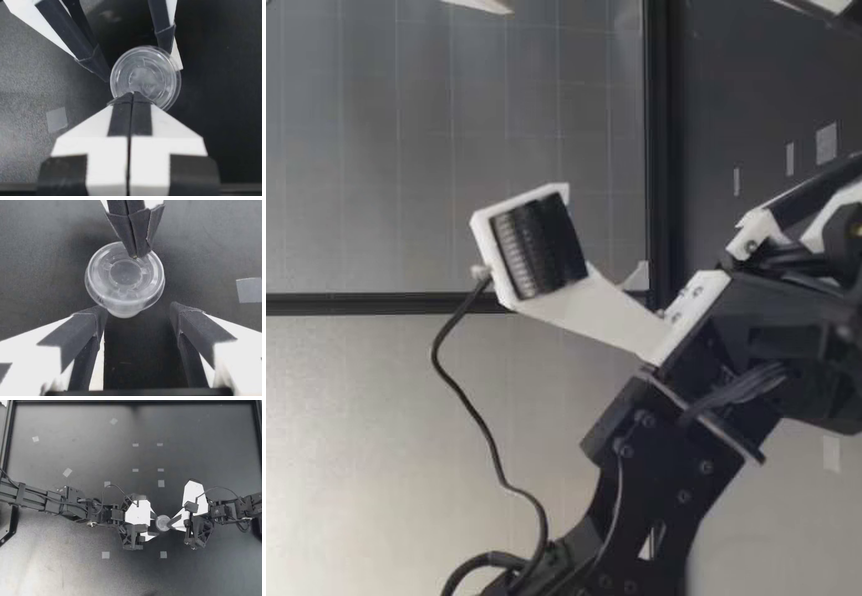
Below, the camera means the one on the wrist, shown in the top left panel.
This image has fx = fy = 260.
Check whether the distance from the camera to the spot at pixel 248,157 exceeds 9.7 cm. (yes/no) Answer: yes
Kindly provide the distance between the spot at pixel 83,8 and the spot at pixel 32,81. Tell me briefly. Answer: About 8.0 cm apart.
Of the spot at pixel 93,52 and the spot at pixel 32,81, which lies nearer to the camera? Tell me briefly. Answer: The spot at pixel 93,52 is the nearer one.
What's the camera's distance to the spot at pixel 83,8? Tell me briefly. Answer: Maybe 23.2 cm.
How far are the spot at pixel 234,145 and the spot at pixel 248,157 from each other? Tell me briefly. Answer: That's roughly 1.1 cm.
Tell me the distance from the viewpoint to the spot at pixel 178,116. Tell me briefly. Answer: It's roughly 19.0 cm from the lens.
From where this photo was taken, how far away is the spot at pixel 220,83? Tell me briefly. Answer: Around 18.5 cm.
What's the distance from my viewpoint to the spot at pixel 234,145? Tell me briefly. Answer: Looks like 17.5 cm.
